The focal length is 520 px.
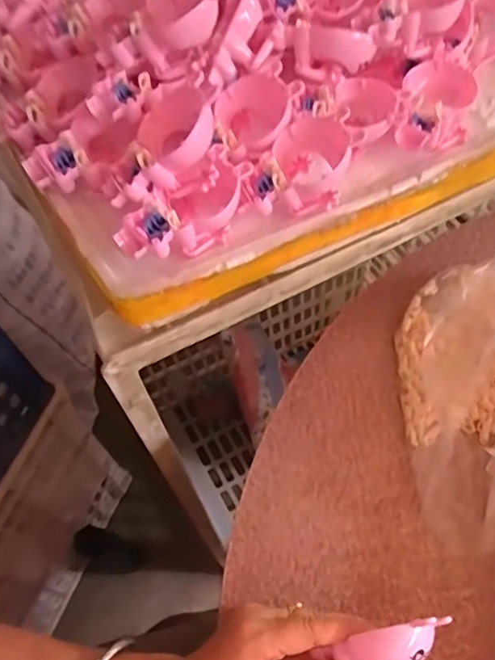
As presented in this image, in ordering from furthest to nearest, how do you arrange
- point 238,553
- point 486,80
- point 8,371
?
point 8,371 > point 486,80 > point 238,553

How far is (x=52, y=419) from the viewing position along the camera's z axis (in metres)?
0.880

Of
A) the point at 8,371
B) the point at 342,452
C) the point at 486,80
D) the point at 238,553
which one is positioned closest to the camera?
the point at 238,553

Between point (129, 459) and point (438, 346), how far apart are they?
95.9cm

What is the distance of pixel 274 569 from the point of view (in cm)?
38.3

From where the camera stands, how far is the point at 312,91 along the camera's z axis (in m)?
0.466

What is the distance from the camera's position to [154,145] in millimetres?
424

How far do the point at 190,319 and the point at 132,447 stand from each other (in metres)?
0.945

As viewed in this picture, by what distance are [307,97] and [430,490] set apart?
0.336 m

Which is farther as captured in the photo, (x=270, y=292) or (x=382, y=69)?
(x=382, y=69)

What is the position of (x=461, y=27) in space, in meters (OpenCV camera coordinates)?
(0.182, -0.247, 0.471)

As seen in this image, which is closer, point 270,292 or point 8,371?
point 270,292

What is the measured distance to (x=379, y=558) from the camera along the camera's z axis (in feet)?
1.256

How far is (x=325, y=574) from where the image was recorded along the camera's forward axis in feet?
1.245

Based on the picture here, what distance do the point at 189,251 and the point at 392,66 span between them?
26.6 cm

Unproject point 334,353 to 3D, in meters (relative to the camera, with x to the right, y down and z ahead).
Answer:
(0.083, 0.025, 0.489)

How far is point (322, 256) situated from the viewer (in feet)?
1.393

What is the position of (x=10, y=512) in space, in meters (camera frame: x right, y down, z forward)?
(-0.364, 0.290, 0.832)

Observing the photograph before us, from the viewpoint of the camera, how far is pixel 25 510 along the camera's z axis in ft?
2.862

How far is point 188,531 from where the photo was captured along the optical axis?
116.8 cm

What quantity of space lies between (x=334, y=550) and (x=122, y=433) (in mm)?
980

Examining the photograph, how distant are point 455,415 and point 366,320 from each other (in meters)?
0.129
